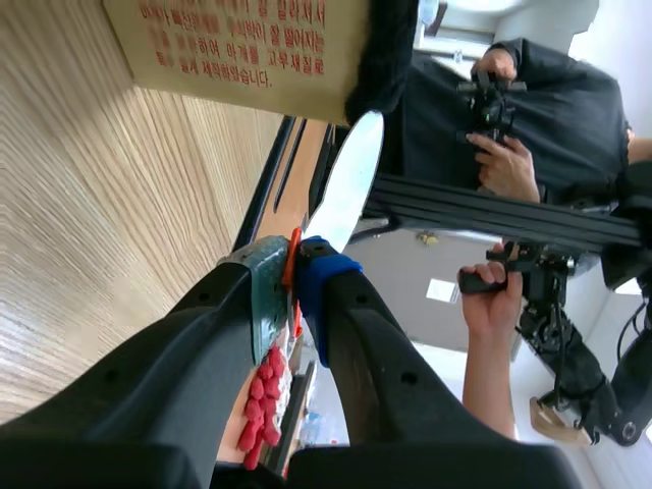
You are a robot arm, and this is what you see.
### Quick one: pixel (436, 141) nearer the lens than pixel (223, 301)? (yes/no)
no

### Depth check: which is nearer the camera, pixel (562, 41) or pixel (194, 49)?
pixel (194, 49)

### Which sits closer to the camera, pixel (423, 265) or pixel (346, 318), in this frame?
pixel (346, 318)

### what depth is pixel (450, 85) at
90.5 centimeters

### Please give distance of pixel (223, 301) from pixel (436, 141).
86.0 centimeters

